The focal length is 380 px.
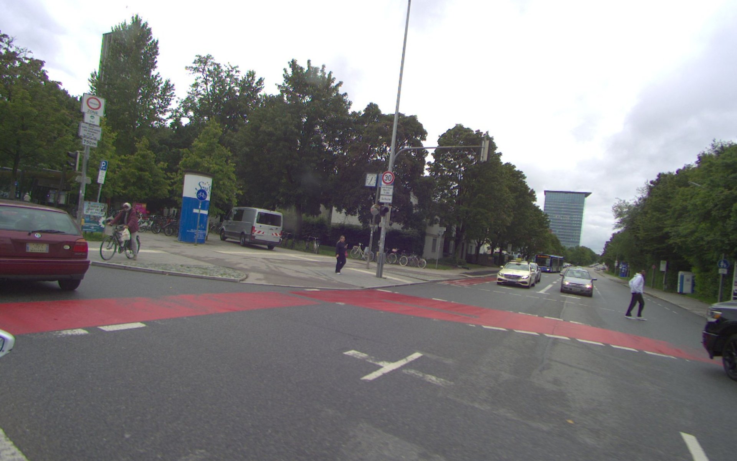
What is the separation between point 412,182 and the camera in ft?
101

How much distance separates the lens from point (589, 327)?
10.1 m

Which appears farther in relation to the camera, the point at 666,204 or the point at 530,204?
the point at 530,204

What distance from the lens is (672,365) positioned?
23.1 ft

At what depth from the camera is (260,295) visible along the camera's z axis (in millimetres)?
8674

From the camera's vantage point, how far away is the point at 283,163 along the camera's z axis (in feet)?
98.0

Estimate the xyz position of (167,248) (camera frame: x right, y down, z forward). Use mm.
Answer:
(-9035, 339, 16846)

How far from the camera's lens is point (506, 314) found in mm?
10788

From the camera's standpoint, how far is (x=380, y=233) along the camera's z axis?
33477mm

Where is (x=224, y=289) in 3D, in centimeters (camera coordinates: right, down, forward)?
(-340, 108, 883)

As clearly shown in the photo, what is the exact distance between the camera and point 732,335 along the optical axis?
6921 mm

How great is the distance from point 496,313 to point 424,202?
69.8ft

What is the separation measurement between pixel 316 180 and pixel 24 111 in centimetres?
1981

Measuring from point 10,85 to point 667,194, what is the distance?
56.8 metres

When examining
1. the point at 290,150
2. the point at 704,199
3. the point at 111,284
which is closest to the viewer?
the point at 111,284

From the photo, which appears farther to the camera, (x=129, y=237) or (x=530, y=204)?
(x=530, y=204)

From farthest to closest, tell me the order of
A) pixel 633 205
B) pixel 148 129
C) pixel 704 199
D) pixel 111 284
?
pixel 633 205 > pixel 148 129 > pixel 704 199 > pixel 111 284

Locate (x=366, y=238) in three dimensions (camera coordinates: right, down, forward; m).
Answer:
(-0.43, -0.25, 38.60)

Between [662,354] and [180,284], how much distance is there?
1067 centimetres

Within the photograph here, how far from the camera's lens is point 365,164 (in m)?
29.1

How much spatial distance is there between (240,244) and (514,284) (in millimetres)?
16847

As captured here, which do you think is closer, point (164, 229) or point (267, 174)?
point (164, 229)

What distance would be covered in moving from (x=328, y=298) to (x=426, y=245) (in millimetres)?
31720
